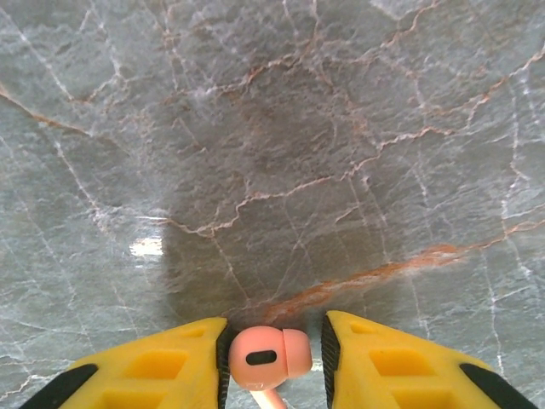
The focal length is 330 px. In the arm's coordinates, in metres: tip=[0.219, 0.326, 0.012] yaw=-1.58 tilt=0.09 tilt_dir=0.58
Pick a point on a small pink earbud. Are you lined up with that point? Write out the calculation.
Small pink earbud: at (267, 355)
Spot straight below the gripper: (277, 327)
Gap right in the picture ≈ -0.002 m
Gap up in the picture ≈ 0.001 m
Picture right, in the arm's axes = (cos(yaw), sin(yaw)) = (cos(-1.58), sin(-1.58)) = (-0.009, -1.000)
Picture up, in the arm's axes = (-sin(yaw), cos(yaw)) = (1.000, -0.009)
Move = gap right × picture right + gap up × picture up = -0.002 × (-0.009, -1.000) + 0.001 × (1.000, -0.009) = (0.001, 0.002) m
New position = tip + move = (0.219, 0.326) + (0.001, 0.002) = (0.220, 0.328) m
Distance to move = √(0.001² + 0.002²) = 0.002 m
Lined up (within 0.02 m)? 0.002 < 0.02, so yes
